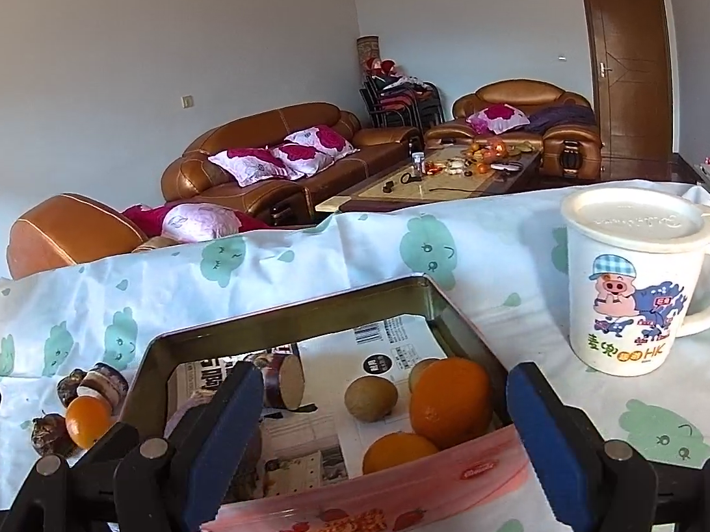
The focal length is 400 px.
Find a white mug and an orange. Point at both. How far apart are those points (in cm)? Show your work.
White mug: at (636, 246), depth ≈ 16.5 cm
Orange: at (452, 390), depth ≈ 17.5 cm
Difference in the image plane ≈ 11.2 cm
Depth difference = 17.5 - 16.5 = 1.0 cm
Straight-line distance = sqrt(difference in the image plane^2 + depth difference^2) = sqrt(11.2^2 + 1.0^2) = 11.2 cm
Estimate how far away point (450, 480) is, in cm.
14.1
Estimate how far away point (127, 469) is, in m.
0.061
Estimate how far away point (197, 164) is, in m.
2.365
